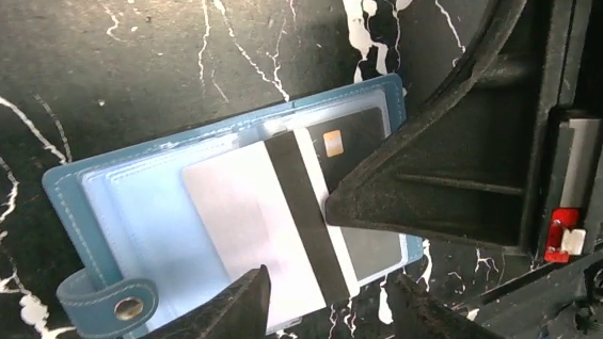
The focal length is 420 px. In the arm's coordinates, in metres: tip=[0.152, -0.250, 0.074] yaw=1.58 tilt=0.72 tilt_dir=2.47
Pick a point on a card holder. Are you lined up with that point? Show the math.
Card holder: pixel (126, 210)
Where the gripper would land if lowered vertically: (281, 241)
Offset right in the image ≈ -0.060 m
Offset up in the image ≈ 0.021 m
Image right, in the arm's axes = (cos(yaw), sin(yaw)) = (cos(1.58), sin(1.58)) = (-0.009, 1.000)
Image up, in the arm's axes = (-sin(yaw), cos(yaw)) = (-1.000, -0.009)
Move = offset right × image right + offset up × image up = -0.060 × (-0.009, 1.000) + 0.021 × (-1.000, -0.009) = (-0.020, -0.060) m
Goal = tip + move = (0.152, -0.250) + (-0.020, -0.060) = (0.132, -0.310) m
Length of the move = √((-0.020)² + (-0.060)²) = 0.063 m
Lined up (within 0.02 m)? 0.063 ≥ 0.02, so no
